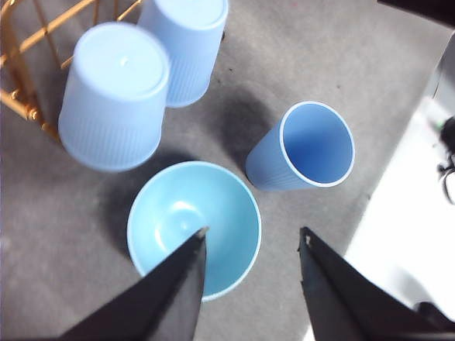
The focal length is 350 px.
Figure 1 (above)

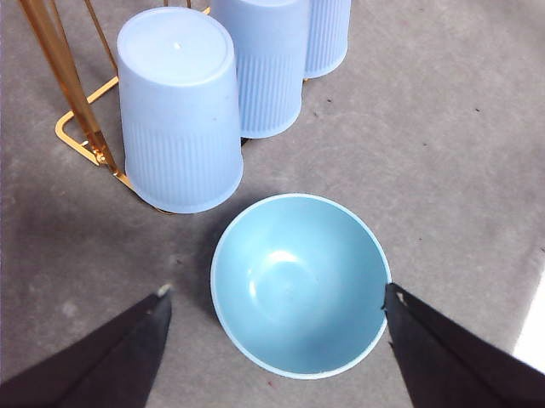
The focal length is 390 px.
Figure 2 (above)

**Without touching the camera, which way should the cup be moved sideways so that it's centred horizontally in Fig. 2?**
right

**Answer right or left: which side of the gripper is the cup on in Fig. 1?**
right

